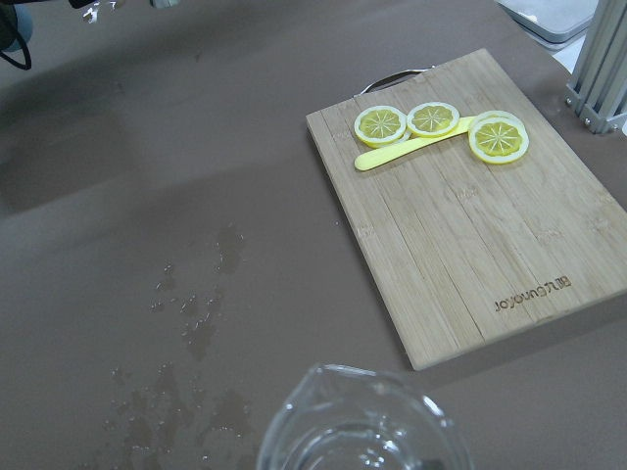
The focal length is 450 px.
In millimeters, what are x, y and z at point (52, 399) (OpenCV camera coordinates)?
(-262, 166, 451)

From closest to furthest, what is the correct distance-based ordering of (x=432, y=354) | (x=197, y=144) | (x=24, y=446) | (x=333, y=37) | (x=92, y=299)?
(x=432, y=354) < (x=24, y=446) < (x=92, y=299) < (x=197, y=144) < (x=333, y=37)

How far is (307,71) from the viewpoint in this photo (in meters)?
0.624

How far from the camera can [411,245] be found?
44.3 centimetres

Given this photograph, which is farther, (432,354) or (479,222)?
(479,222)

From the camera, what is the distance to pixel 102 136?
0.637 metres

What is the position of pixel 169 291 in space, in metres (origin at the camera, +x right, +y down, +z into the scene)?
(-0.156, 0.062, 0.489)

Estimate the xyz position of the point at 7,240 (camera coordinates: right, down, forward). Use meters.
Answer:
(-0.388, 0.009, 0.571)

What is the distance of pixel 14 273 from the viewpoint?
54.2 cm

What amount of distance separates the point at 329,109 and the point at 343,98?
4.2cm

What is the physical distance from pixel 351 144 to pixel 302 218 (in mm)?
104

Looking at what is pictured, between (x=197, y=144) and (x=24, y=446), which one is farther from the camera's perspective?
(x=197, y=144)

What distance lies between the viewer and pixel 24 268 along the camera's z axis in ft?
1.779

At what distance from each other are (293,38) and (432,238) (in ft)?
1.300

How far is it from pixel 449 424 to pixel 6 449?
0.416 m

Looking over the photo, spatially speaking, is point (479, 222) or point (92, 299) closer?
point (479, 222)

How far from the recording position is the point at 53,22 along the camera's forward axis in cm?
81.9

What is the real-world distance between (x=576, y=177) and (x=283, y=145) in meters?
0.324

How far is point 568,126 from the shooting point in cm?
48.9

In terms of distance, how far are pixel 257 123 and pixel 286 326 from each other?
28.2cm

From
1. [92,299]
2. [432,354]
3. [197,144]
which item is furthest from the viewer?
[197,144]

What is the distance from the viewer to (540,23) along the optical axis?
2.231 ft

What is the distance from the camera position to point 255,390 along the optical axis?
0.419 meters
